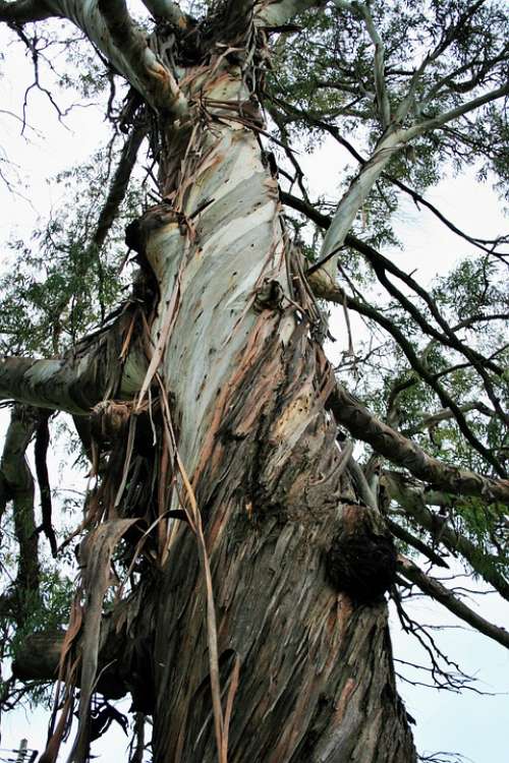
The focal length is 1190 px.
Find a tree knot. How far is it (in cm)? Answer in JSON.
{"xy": [361, 555], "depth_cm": 369.4}
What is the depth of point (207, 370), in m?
4.275
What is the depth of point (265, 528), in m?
3.800
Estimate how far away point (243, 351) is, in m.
4.250
